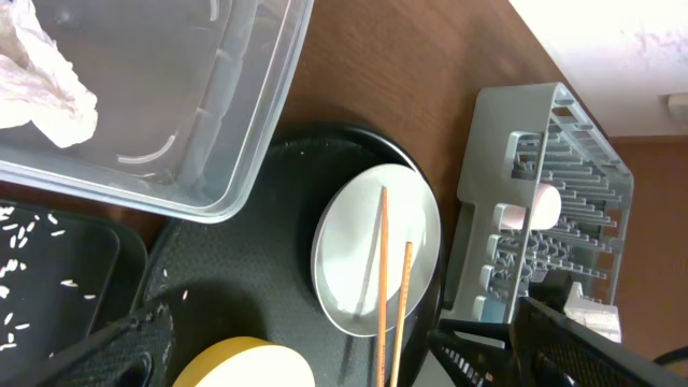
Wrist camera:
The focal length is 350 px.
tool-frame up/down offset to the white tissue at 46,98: 41 mm up
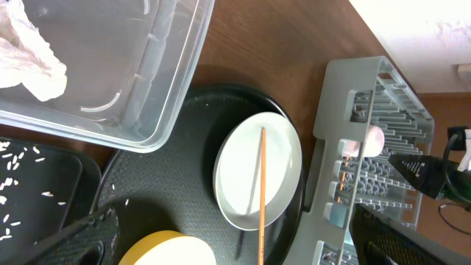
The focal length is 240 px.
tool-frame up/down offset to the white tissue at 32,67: 41 mm up
